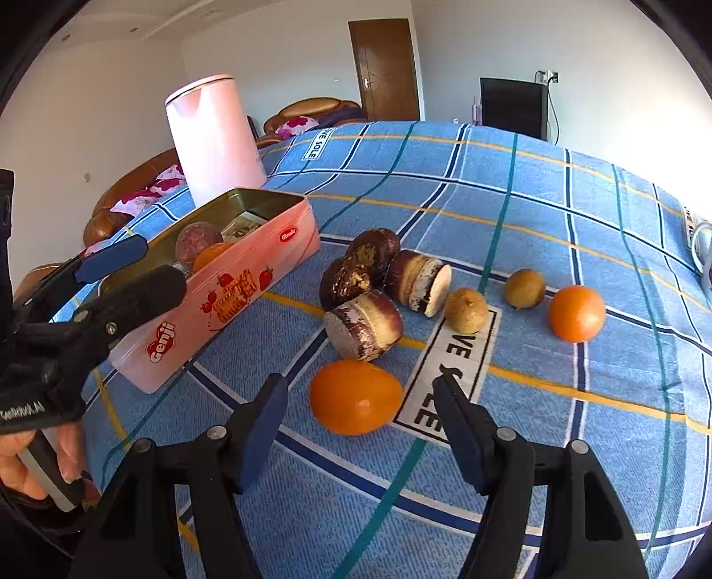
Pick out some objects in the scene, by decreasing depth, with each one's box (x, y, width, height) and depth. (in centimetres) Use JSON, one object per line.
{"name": "brown leather sofa", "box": [256, 97, 111, 51], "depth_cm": 288.4}
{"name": "pink floral pillow", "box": [275, 116, 44, 24], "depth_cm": 278.6}
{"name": "pink floral pillow", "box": [110, 164, 76, 53], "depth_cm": 169.8}
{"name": "black television", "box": [481, 78, 68, 62], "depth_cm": 104.4}
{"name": "pink cylindrical container", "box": [166, 74, 100, 134], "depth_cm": 30.6}
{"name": "orange fruit", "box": [193, 242, 39, 31], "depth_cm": 19.0}
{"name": "pink rectangular tin box", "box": [101, 189, 219, 204], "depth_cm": 18.9}
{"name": "dark red round fruit", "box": [346, 228, 54, 57], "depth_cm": 17.9}
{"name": "dark red round fruit", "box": [319, 257, 52, 53], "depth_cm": 15.2}
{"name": "orange fruit", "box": [549, 285, 57, 58], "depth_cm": 11.8}
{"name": "orange fruit", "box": [309, 360, 94, 75], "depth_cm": 10.7}

